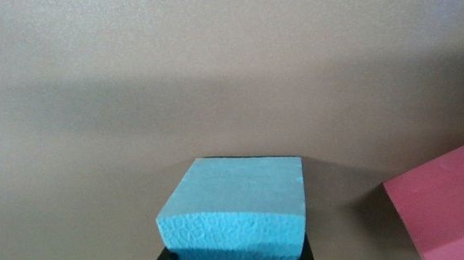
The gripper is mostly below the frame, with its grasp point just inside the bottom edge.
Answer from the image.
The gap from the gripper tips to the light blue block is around 5.2 centimetres.
